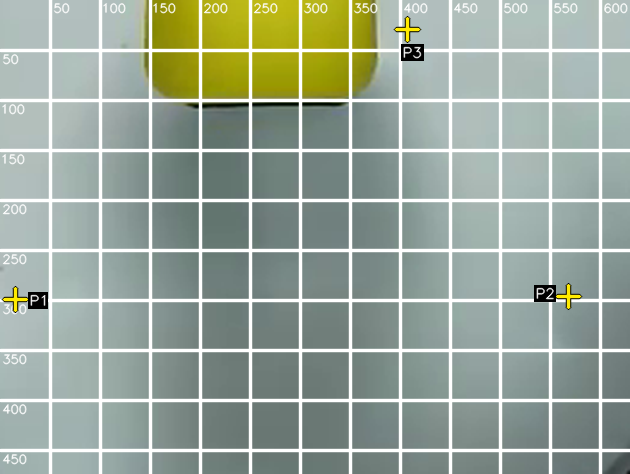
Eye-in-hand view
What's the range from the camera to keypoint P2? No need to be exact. approx. 7 inches
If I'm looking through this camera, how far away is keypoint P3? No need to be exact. approx. 7 inches
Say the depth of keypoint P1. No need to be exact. approx. 7 inches
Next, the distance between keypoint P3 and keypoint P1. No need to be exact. approx. 7 inches
